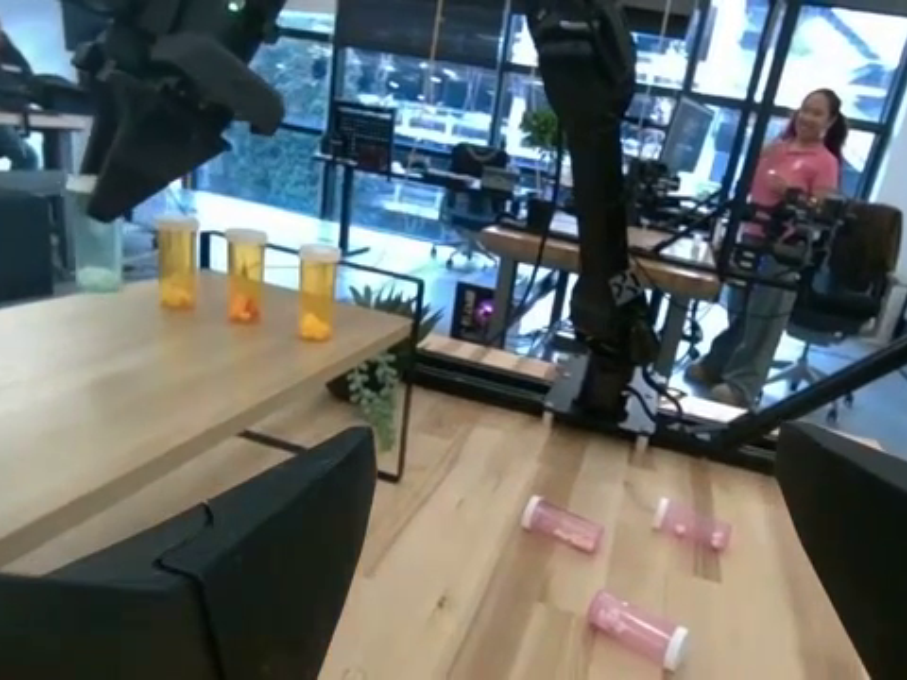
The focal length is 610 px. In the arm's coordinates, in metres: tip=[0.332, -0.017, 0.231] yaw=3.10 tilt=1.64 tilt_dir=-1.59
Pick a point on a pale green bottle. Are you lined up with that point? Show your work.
Pale green bottle: pixel (101, 250)
Spot straight below the gripper: below the picture
Error right in the picture ≈ -0.253 m
Error up in the picture ≈ 0.252 m
Picture right, in the arm's axes = (cos(yaw), sin(yaw)) = (cos(3.10), sin(3.10)) = (-0.999, 0.042)
Picture up, in the arm's axes = (-sin(yaw), cos(yaw)) = (-0.042, -0.999)
Move = error right * picture right + error up * picture up = -0.253 * (-0.999, 0.042) + 0.252 * (-0.042, -0.999) = (0.242, -0.262) m
New position = tip + move = (0.332, -0.017) + (0.242, -0.262) = (0.574, -0.279) m
Distance to move = sqrt(0.242^2 + (-0.262)^2) = 0.357 m
Lined up (within 0.02 m)? 0.357 >= 0.02, so no
